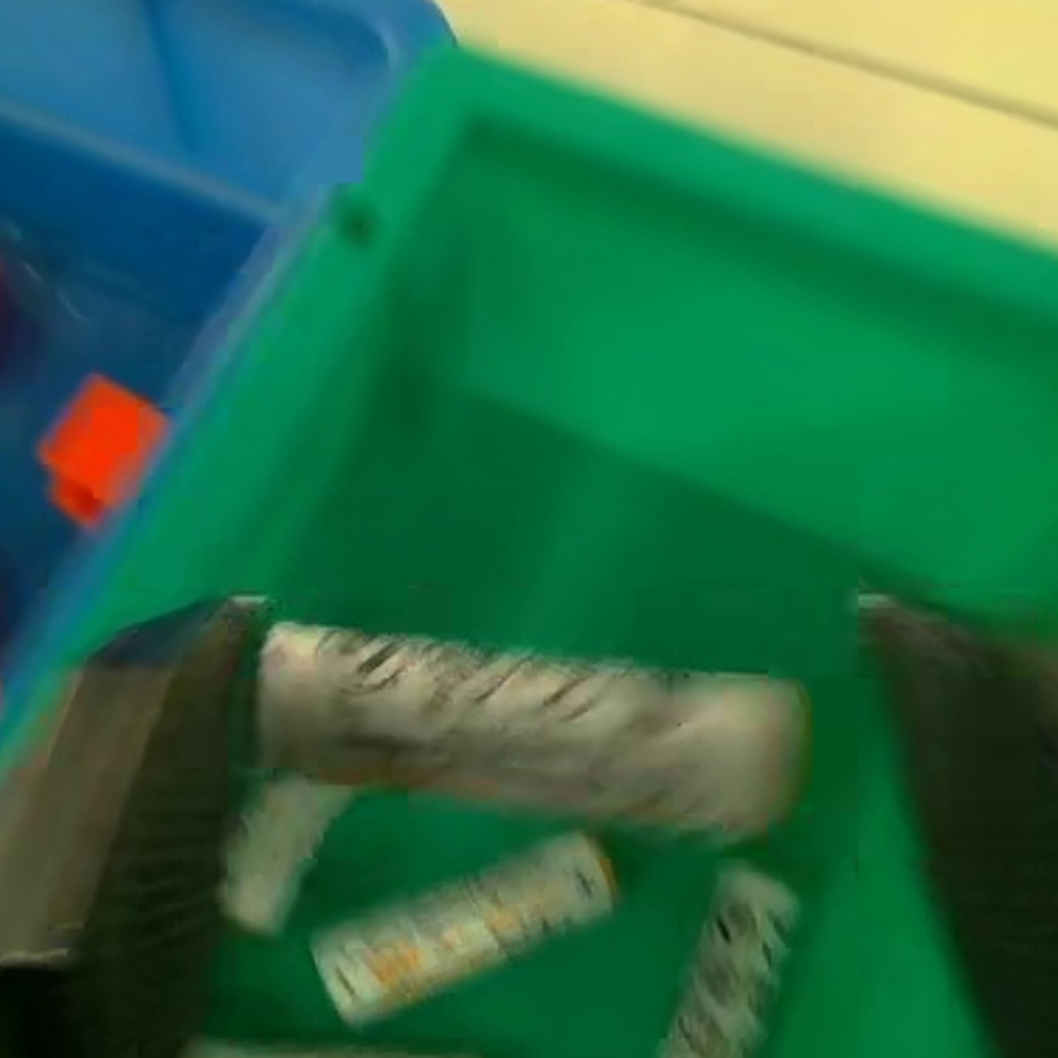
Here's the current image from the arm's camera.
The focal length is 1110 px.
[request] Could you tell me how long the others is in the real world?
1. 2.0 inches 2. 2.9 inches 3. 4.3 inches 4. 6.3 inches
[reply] 1. 2.0 inches
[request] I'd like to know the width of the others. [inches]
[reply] 0.6 inches
